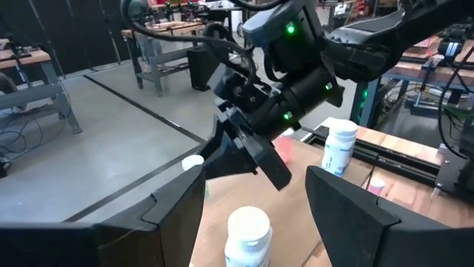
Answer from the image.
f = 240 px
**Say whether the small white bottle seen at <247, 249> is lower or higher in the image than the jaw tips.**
In the image, the small white bottle seen at <247, 249> appears lower than the jaw tips.

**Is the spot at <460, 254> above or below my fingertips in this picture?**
The spot at <460, 254> appears below the fingertips in the picture.

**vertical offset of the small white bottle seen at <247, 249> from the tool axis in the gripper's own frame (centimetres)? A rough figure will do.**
Go 11 centimetres down.

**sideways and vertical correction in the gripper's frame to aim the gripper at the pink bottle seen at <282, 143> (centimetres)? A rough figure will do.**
You'd move 6 centimetres to the right and 10 centimetres down.

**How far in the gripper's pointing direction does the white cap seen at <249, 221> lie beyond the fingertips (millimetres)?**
About 85 millimetres along the axis.

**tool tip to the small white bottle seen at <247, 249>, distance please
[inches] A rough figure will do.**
It's 5 inches.

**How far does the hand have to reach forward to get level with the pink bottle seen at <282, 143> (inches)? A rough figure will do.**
11 inches along the approach axis.

